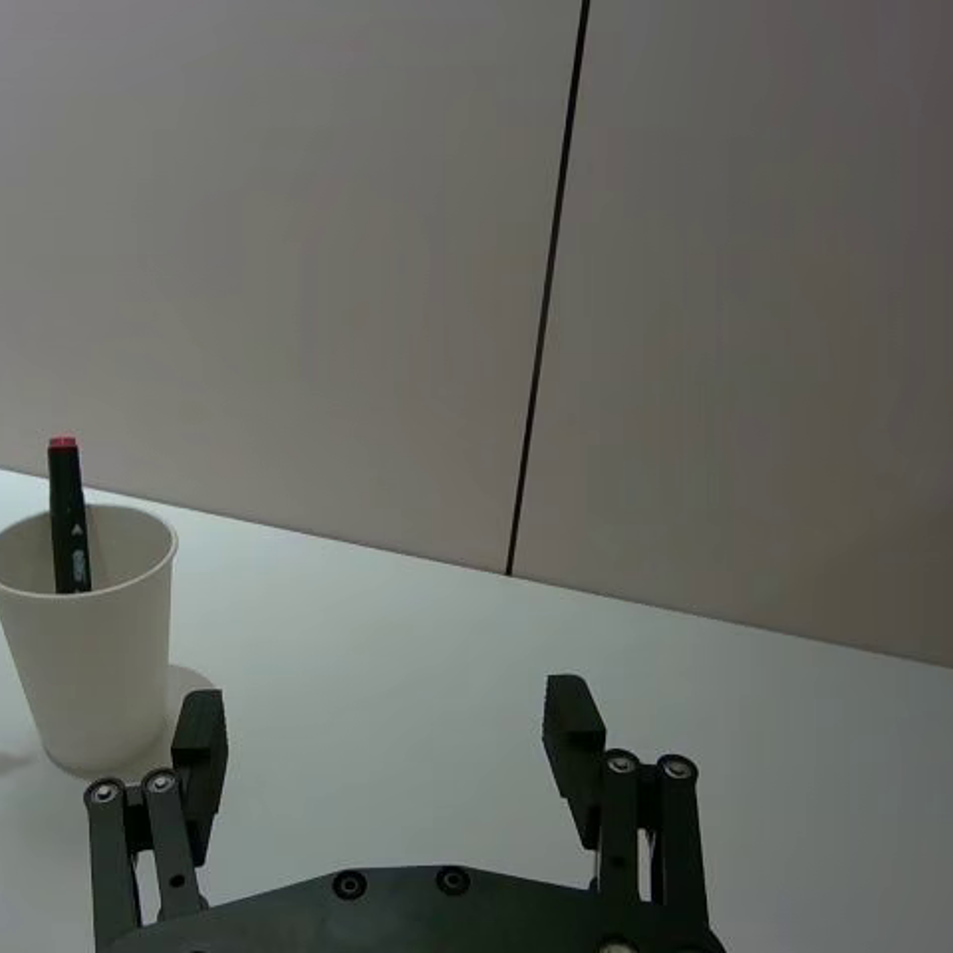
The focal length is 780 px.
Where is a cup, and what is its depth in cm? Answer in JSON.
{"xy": [88, 650], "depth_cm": 34.6}
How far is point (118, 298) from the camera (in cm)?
58.2
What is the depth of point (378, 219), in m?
0.50
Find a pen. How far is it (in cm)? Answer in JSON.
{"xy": [66, 507], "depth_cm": 38.8}
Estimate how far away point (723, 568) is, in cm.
51.5
